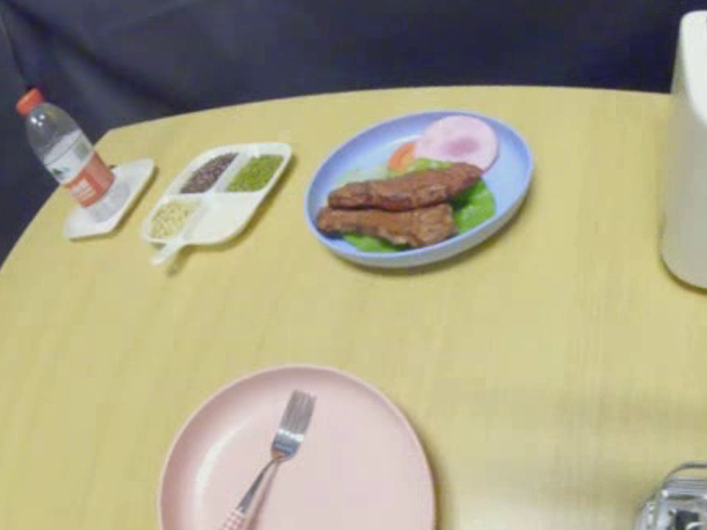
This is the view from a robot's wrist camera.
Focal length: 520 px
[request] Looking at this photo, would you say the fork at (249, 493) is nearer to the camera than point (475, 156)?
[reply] yes
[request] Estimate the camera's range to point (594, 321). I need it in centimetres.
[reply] around 34.2 centimetres
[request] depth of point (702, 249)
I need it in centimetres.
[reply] around 29.2 centimetres
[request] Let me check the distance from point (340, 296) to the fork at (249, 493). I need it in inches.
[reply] around 7.6 inches
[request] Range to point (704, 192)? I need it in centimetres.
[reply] around 25.9 centimetres
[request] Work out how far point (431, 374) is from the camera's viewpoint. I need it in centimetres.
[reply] around 35.8 centimetres
